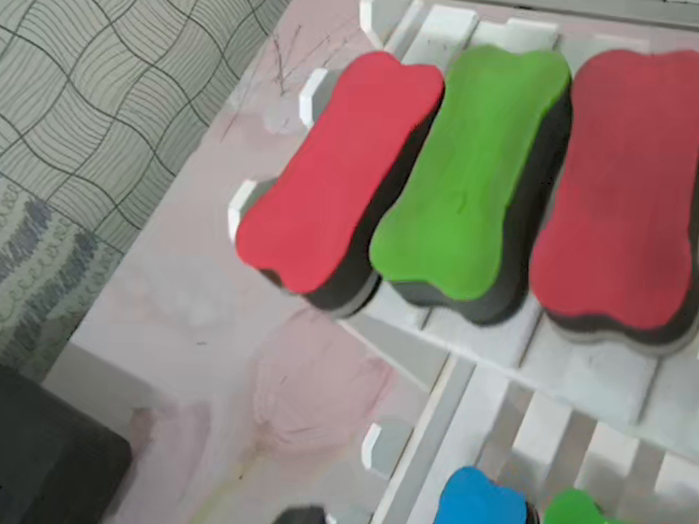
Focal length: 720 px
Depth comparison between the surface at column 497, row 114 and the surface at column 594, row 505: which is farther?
the surface at column 594, row 505

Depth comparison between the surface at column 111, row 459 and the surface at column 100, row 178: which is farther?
the surface at column 100, row 178

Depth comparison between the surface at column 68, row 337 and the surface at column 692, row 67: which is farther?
the surface at column 68, row 337

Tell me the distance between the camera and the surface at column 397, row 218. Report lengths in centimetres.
19.0 cm

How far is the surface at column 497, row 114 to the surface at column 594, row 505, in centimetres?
16.3 cm

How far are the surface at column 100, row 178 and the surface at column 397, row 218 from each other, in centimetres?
59.1 cm

